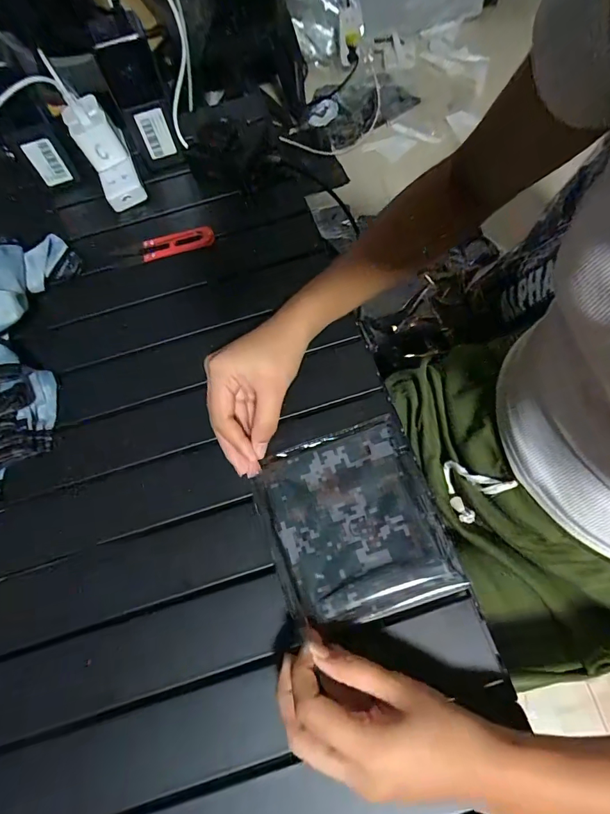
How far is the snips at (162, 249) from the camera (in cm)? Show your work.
Edge pixels: (111, 261), (214, 233)
Actual span: about 11.7 cm
Span in pixels = sqrt((214 - 111)^2 + (261 - 233)^2) = 107 px
Focal length: about 410 px
Distance from the camera = focal length * actual span / span in pixels = 410 * 11.7 / 107 = 44.8 cm
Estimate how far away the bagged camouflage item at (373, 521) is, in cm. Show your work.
Edge pixels: (321, 437), (386, 618)
Actual span: about 14.9 cm
Span in pixels = sqrt((386 - 321)^2 + (618 - 437)^2) = 192 px
Distance from the camera = focal length * actual span / span in pixels = 410 * 14.9 / 192 = 31.8 cm
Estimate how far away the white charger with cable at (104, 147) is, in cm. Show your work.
Edge pixels: (76, 100), (135, 206)
Actual span: about 13.7 cm
Span in pixels = sqrt((135 - 76)^2 + (206 - 100)^2) = 121 px
Distance from the camera = focal length * actual span / span in pixels = 410 * 13.7 / 121 = 46.4 cm
